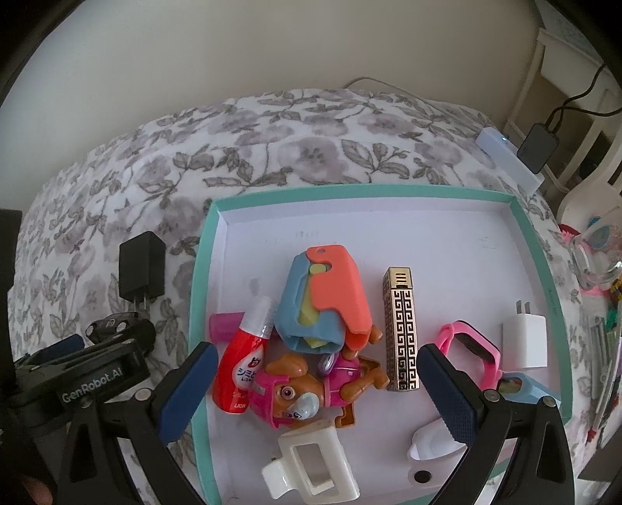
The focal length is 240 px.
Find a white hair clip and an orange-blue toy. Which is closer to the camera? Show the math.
White hair clip: at (311, 466), depth ≈ 10.4 cm
Orange-blue toy: at (322, 299), depth ≈ 13.1 cm
Compare the depths: 10.4 < 13.1
Closer to the camera: white hair clip
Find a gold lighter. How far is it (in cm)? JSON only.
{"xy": [400, 330], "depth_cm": 13.6}
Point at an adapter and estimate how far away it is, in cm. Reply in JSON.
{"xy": [142, 268], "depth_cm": 15.8}
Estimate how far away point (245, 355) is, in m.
0.126
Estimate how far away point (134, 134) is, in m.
0.313
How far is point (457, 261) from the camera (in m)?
0.177
